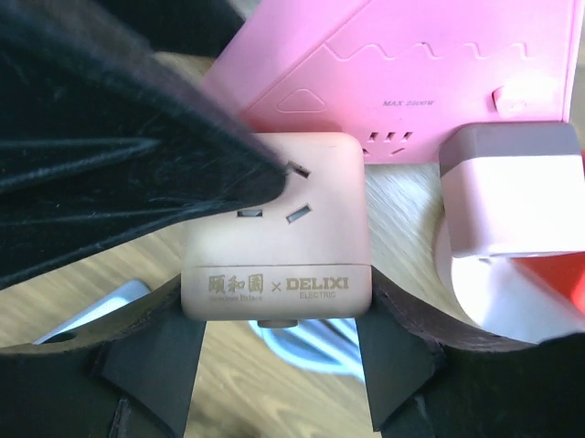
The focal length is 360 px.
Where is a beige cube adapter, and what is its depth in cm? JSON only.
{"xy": [281, 262], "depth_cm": 10.6}
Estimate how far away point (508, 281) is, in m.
0.197
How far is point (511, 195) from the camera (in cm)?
10.7
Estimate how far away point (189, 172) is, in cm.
7.9
